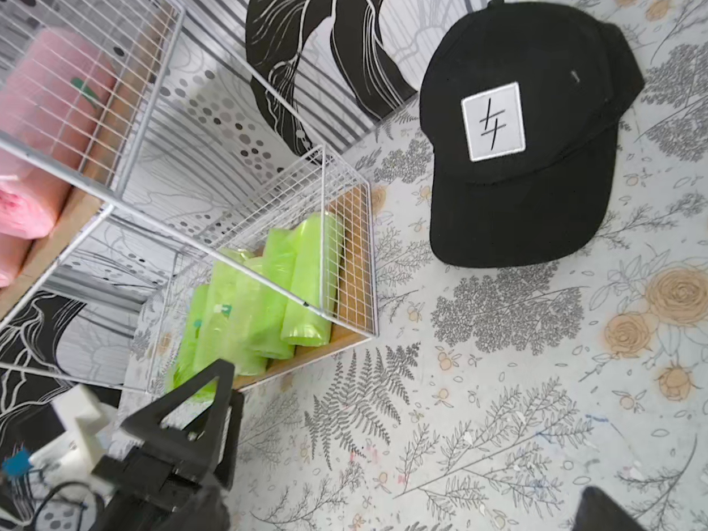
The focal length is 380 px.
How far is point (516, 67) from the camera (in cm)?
29.9
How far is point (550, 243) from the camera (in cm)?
30.5
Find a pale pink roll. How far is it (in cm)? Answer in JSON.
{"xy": [52, 97], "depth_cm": 24.0}
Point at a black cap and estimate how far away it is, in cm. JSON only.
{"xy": [532, 85], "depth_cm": 29.8}
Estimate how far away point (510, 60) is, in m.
0.30
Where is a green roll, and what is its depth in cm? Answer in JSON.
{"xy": [305, 328], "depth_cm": 39.3}
